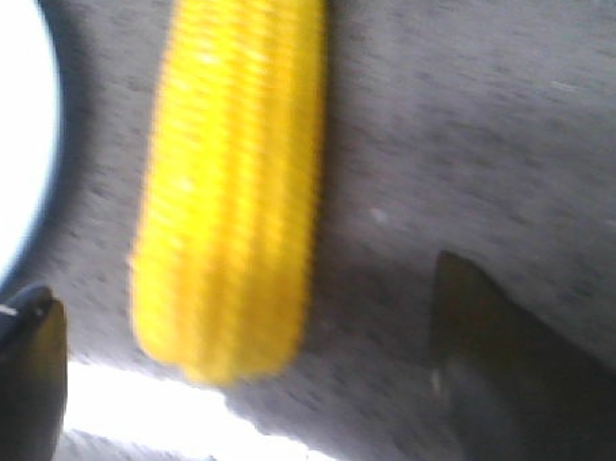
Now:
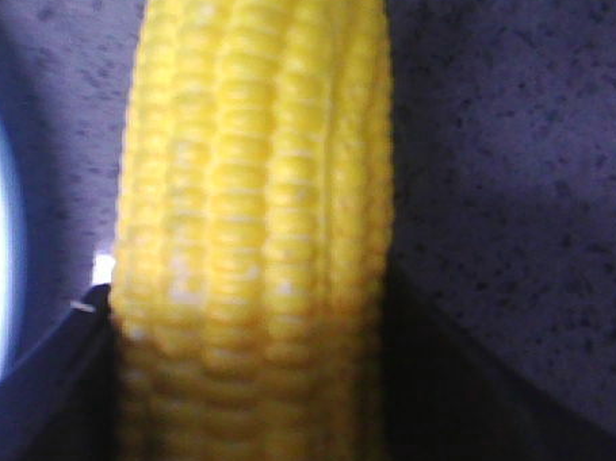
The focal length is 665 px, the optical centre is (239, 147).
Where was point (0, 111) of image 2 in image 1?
[51, 45]
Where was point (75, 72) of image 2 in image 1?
[104, 18]
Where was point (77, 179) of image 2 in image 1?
[102, 86]
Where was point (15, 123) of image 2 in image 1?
[61, 52]
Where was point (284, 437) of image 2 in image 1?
moved
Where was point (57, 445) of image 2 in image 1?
on the gripper
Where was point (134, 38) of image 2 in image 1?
out of view
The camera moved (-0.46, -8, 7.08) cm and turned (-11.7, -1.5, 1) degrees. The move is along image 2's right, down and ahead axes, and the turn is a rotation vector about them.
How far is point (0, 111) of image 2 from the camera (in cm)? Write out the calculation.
In image 1: (51, 45)
Lens distortion: small
Without the rotation = (51, 45) rotated by (11.7, 1.5, -1) degrees = (57, -96)
Disparity in y = -96 - 111 = -207 px
Pixels from centre = -96 - 147 = -243 px
Depth = (focal length × move down - pixels from centre × move ahead) / disparity = (665 × (-8) - (-243) × 7.08) / (-207) = (-5320 - (-1720.44)) / (-207) = -3599.56 / (-207) = 17.4 cm
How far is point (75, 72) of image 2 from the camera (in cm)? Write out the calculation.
In image 1: (104, 18)
Lens distortion: small
Without the rotation = (104, 18) rotated by (11.7, 1.5, -1) degrees = (111, -127)
Disparity in y = -127 - 72 = -199 px
Pixels from centre = -127 - 147 = -274 px
Depth = (focal length × move down - pixels from centre × move ahead) / disparity = (665 × (-8) - (-274) × 7.08) / (-199) = (-5320 - (-1939.92)) / (-199) = -3380.08 / (-199) = 17.0 cm
